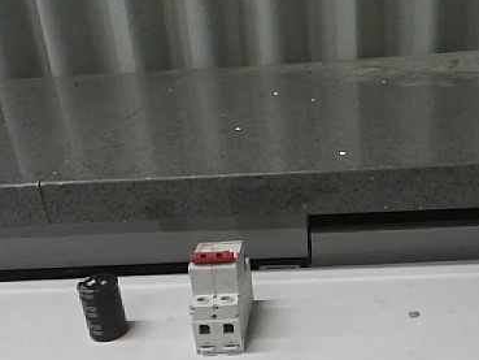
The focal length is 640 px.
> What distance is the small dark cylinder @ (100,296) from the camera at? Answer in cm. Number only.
48.0
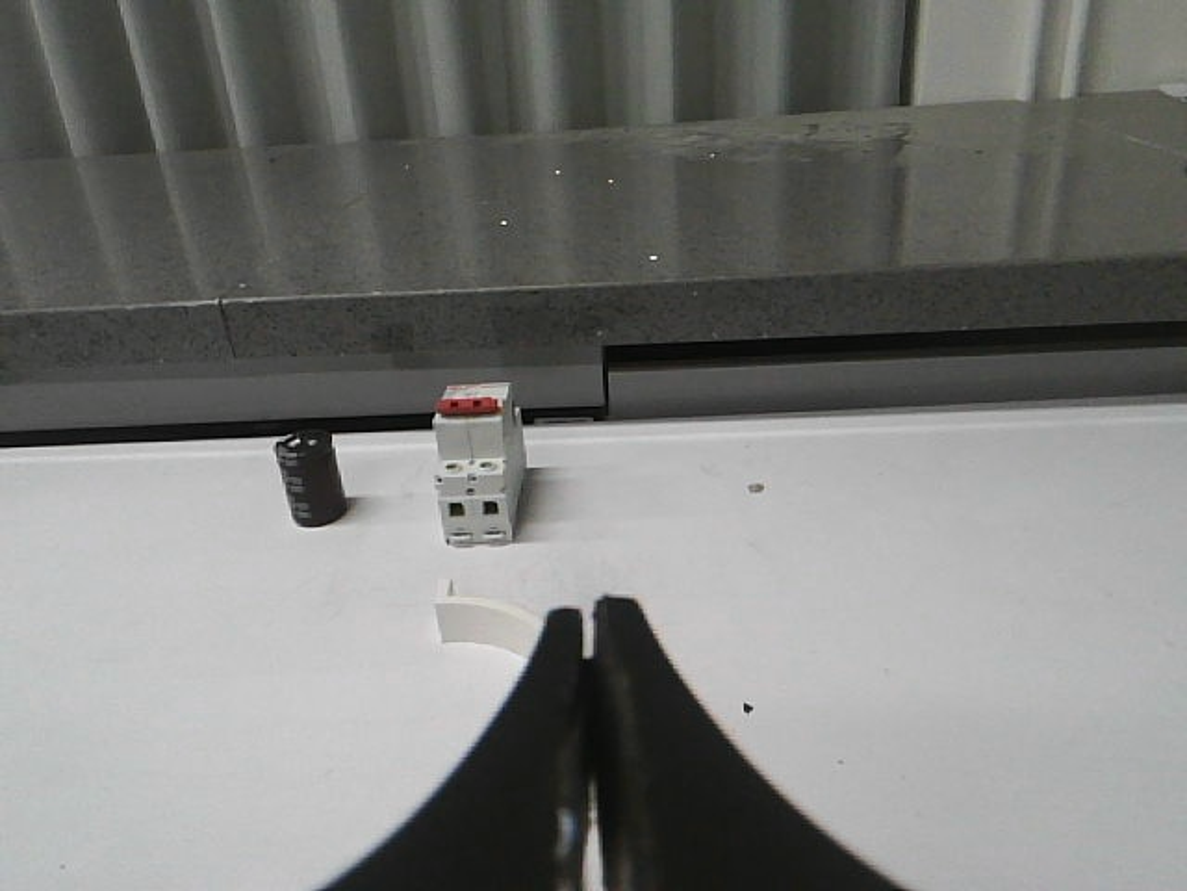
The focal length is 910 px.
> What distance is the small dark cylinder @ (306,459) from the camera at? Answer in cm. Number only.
47.9
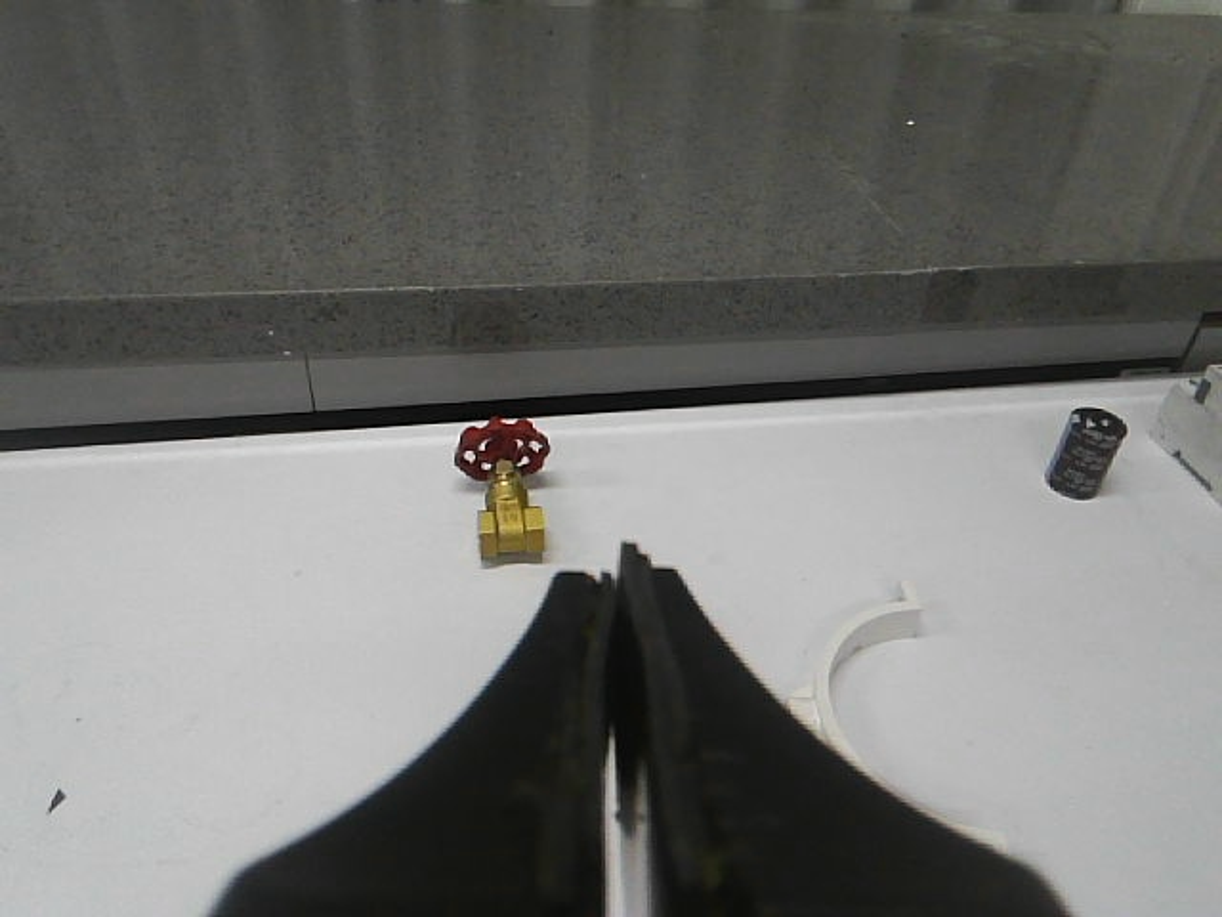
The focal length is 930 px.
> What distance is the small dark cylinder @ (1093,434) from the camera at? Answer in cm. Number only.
51.0
